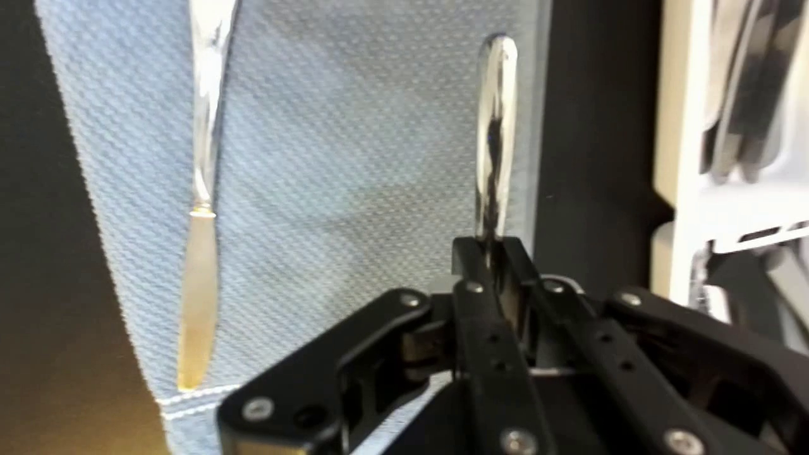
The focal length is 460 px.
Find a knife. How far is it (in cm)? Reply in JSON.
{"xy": [198, 326], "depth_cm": 24.1}
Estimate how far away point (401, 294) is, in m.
0.121
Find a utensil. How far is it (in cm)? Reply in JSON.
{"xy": [498, 51], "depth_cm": 15.4}
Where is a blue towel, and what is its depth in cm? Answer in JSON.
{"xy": [346, 184], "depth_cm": 22.7}
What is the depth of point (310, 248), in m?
0.236
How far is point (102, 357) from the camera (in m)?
0.246
